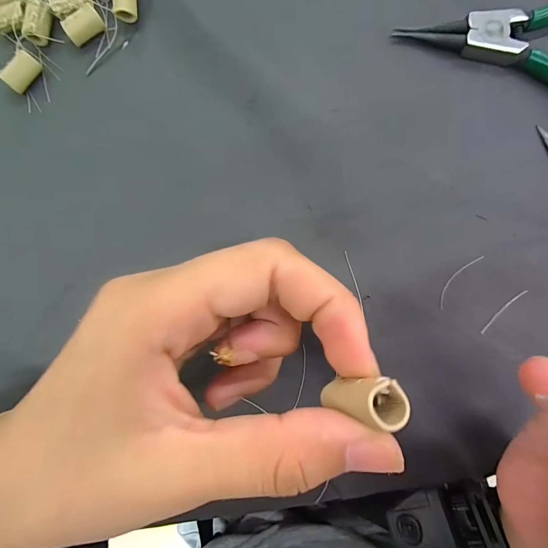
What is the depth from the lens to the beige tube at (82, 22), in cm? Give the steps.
Edge pixels: (67, 36), (99, 14)
Actual size parallel to the image plane: about 2.1 cm
Size in the image = sqrt((99 - 67)^2 + (36 - 14)^2) = 39 px
Focal length: about 310 px
Distance from the camera = focal length * actual size / size in the image = 310 * 2.1 / 39 = 16.7 cm
